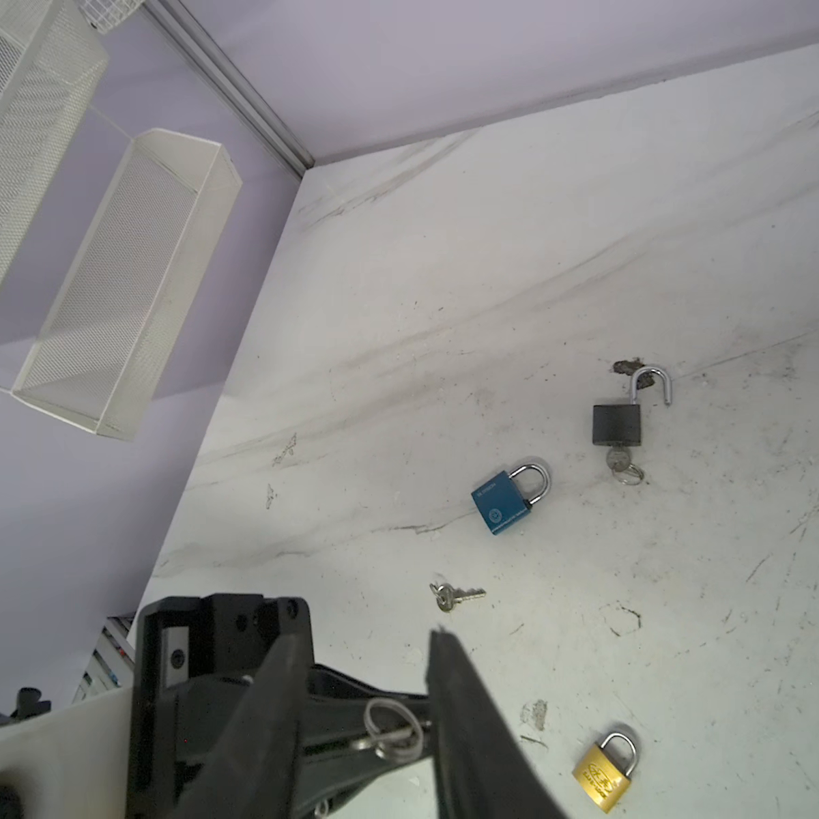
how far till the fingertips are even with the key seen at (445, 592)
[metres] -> 0.215
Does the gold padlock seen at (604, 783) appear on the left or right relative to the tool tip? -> right
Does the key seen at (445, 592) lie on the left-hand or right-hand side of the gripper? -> right
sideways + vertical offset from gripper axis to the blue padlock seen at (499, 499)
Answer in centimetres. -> 11.6 to the right / 15.1 down
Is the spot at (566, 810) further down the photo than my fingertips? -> yes
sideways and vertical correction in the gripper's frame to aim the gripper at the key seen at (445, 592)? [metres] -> 0.074 to the right / 0.227 down
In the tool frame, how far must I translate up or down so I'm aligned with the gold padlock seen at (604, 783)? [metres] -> 0.239 down
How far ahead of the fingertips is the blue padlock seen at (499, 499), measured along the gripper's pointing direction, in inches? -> 9.3
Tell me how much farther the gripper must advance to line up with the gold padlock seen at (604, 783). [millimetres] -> 89
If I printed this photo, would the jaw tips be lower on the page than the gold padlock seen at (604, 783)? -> no
